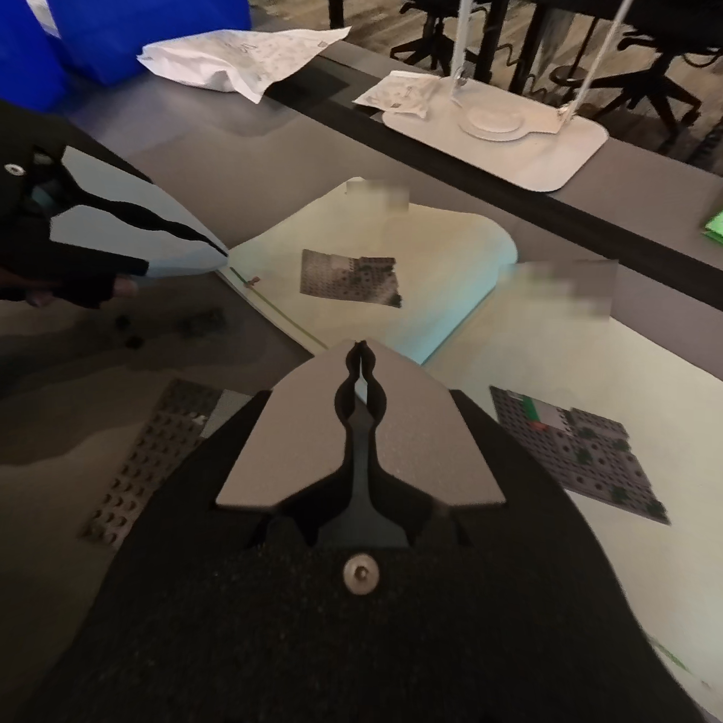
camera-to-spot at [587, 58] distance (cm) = 211.3
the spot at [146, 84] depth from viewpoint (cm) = 41.6
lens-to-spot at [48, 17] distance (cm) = 40.5
